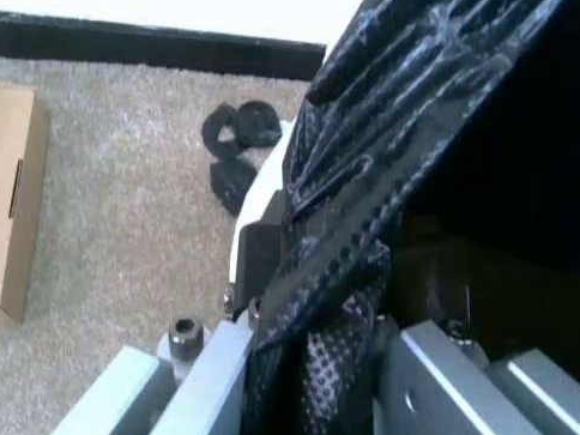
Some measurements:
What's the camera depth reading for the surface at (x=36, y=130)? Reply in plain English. The camera sees the surface at (x=36, y=130) at a depth of 40.4 cm.
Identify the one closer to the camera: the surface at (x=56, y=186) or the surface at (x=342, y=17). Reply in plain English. Looking at the surface at (x=56, y=186) and the surface at (x=342, y=17), the camera sits closer to the surface at (x=56, y=186).
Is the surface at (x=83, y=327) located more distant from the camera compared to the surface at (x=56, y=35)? Nope.
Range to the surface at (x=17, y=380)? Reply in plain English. The camera depth at the surface at (x=17, y=380) is 35.1 cm.
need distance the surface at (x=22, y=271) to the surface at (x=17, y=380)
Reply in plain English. The surface at (x=22, y=271) and the surface at (x=17, y=380) are 7.9 cm apart.
